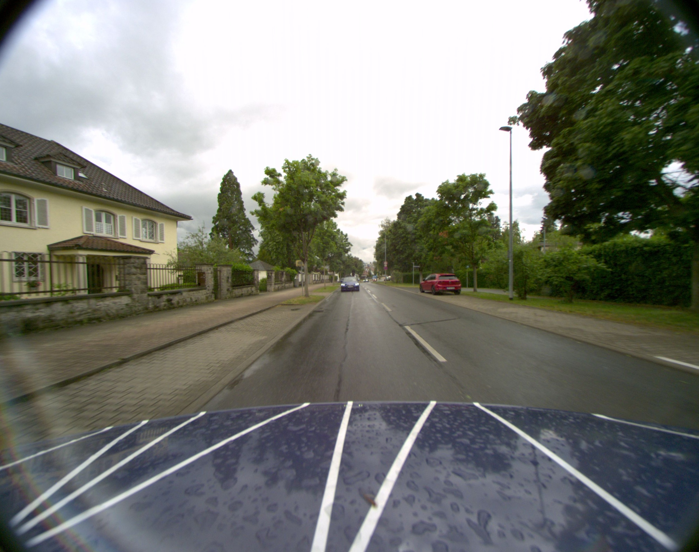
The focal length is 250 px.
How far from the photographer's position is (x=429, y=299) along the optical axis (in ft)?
47.4

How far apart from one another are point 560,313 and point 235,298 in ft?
52.6

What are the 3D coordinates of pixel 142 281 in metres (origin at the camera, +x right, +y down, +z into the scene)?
(-7.31, 0.09, 8.62)

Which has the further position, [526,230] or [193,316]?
[526,230]

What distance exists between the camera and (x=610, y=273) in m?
12.4

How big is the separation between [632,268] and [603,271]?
146 centimetres

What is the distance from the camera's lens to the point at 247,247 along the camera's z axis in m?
52.1

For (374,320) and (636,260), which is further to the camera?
(636,260)

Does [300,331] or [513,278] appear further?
[513,278]

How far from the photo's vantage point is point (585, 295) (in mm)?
14257

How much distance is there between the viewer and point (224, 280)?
14305mm

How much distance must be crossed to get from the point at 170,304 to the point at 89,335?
151 inches

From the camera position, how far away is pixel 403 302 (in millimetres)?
13712

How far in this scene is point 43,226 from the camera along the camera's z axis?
12581 mm

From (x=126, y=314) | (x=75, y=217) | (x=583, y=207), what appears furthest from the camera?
(x=75, y=217)

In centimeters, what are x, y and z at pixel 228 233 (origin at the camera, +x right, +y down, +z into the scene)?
(-2680, -992, 5383)

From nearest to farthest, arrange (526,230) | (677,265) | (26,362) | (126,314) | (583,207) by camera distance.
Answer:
1. (26,362)
2. (583,207)
3. (126,314)
4. (677,265)
5. (526,230)

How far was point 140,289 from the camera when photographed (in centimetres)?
851

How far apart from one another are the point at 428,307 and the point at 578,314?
5198 mm

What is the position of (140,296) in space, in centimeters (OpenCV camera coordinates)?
(-728, 62, 848)

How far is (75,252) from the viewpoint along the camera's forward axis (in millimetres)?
12624

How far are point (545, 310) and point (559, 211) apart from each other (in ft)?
13.6

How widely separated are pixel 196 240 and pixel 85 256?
5188 mm
